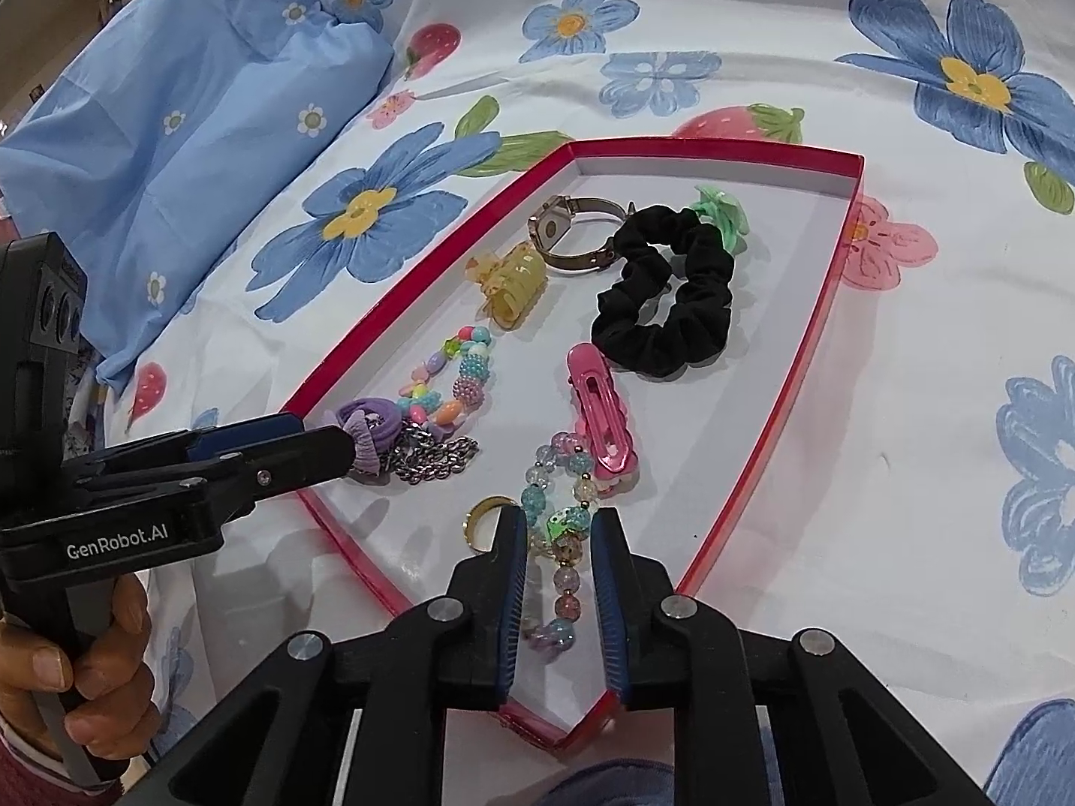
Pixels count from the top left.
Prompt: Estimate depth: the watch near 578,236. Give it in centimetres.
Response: 25.8 cm.

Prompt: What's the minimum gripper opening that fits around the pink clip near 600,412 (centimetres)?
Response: 2.0 cm.

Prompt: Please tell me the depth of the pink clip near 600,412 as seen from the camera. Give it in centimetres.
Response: 16.7 cm.

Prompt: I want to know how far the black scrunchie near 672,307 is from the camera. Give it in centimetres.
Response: 17.7 cm.

